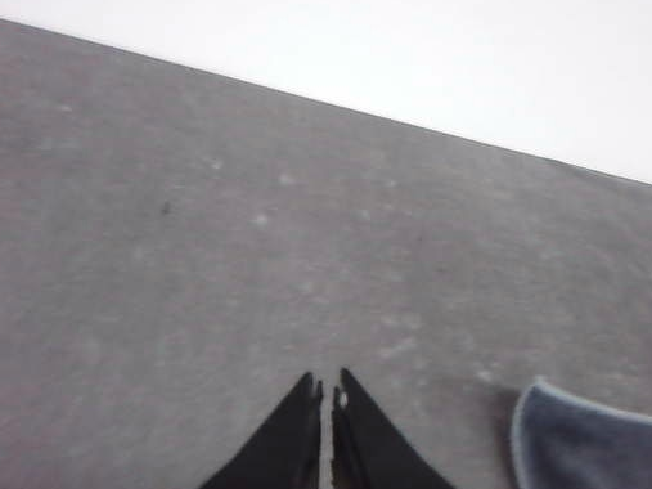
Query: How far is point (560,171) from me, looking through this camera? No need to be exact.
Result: 760 mm.
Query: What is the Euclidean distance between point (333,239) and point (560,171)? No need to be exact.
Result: 402 mm.
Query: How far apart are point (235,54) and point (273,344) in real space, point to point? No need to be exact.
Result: 418 mm.
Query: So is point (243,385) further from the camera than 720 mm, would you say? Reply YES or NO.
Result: NO.
